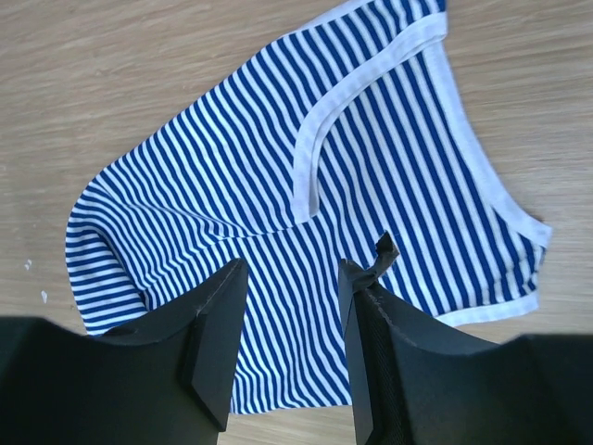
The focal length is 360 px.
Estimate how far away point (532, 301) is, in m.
0.24
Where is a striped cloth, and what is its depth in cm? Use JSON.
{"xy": [336, 141], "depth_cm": 26.4}
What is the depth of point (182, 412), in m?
0.07
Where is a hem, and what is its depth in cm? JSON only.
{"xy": [491, 187], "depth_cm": 23.5}
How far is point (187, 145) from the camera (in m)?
0.30
